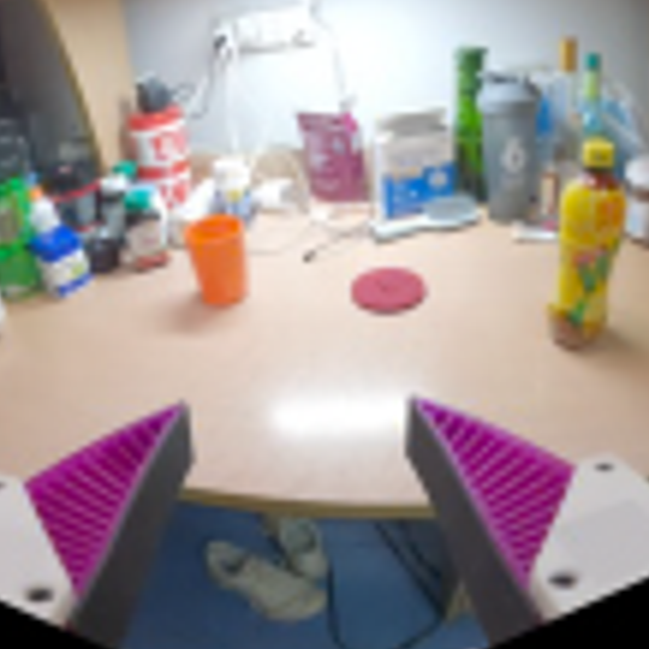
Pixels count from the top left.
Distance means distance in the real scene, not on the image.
Question: how far between the point at (74, 50) and the point at (211, 294)
Tell me briefly.
Answer: Straight line: 438 mm.

Question: How much greater is the camera distance to the point at (294, 247) than to the point at (211, 294)? Tell me briefly.
Answer: by 125 mm

Question: If I'm looking through this camera, how far away is the point at (515, 461)? Tell me briefly.
Answer: 115 mm from the camera.

Question: what is distance of the point at (479, 26) to the camera
Tell me briefly.
Answer: Roughly 832 mm.

Question: depth of the point at (74, 50)
Tell me briefly.
Answer: 643 mm, roughly.

